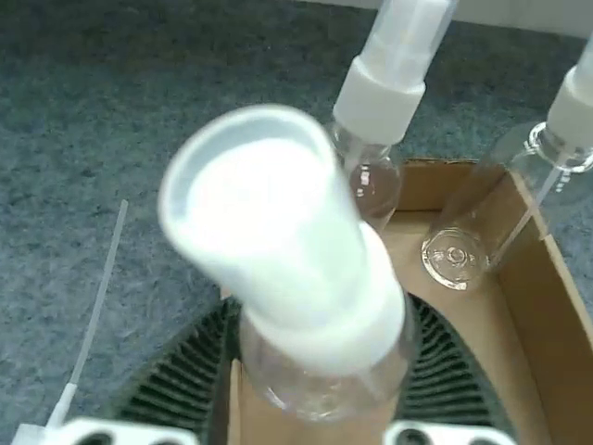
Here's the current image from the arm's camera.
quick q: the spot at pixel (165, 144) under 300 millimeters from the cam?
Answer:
yes
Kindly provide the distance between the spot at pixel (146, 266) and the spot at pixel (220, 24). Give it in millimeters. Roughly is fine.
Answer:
It comes to 200 millimeters.
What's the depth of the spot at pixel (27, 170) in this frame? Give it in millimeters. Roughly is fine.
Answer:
230 millimeters or so.
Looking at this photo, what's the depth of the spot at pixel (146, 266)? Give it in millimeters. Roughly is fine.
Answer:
About 210 millimeters.
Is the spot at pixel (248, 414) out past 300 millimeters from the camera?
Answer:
no
